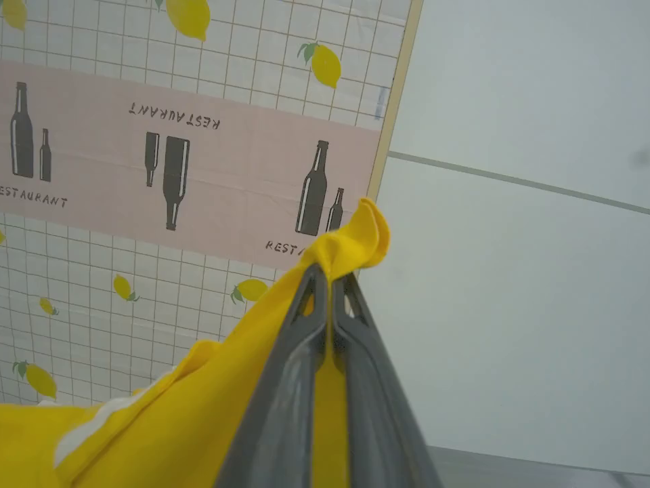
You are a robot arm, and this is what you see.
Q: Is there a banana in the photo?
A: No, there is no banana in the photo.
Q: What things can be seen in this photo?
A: A yellow cloth, dark gripper jaws, a sheet printed with lemons and bottles, and plain pale panels are in view.
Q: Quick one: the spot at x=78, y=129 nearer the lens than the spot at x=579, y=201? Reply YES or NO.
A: YES.
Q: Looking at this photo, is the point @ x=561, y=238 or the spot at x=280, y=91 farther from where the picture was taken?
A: The point @ x=561, y=238.
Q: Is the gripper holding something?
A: Yes, the gripper is holding some cloth.
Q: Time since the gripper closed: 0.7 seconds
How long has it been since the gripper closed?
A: It has been 0.7 seconds since the gripper closed.
